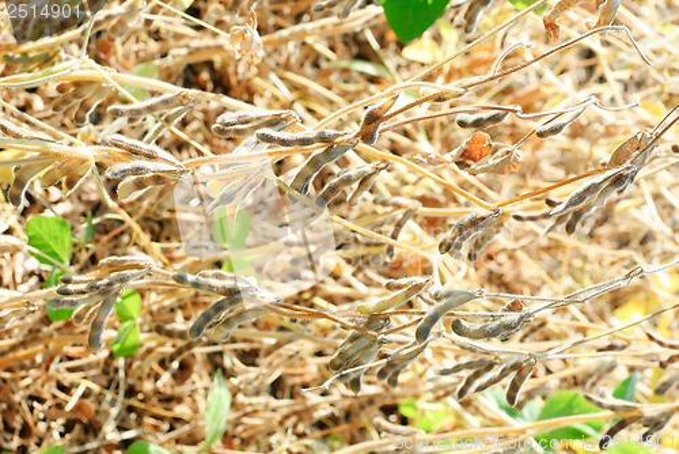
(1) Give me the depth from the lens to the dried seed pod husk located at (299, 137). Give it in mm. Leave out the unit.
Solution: 529
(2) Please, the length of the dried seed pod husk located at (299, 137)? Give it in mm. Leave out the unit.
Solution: 46
